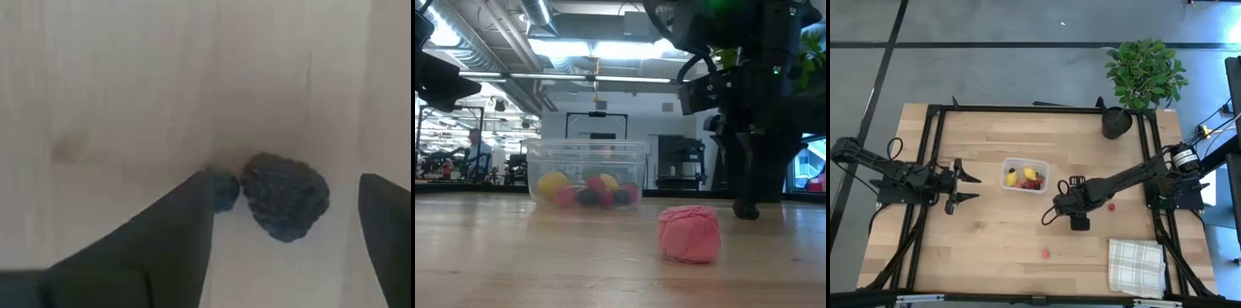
how far apart the surface at (229, 303) and the surface at (43, 75)
In cm, please. Return JSON.
=> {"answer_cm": 9.2}
Depth estimate for the surface at (229, 303), please. In cm, please. Return JSON.
=> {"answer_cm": 13.4}
distance the dark berry at (285, 195) and the surface at (404, 227)
In cm, please. Return JSON.
=> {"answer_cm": 4.1}
Please report the distance between the lens and the dark berry at (285, 195). In cm, please. Return JSON.
=> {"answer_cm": 11.7}
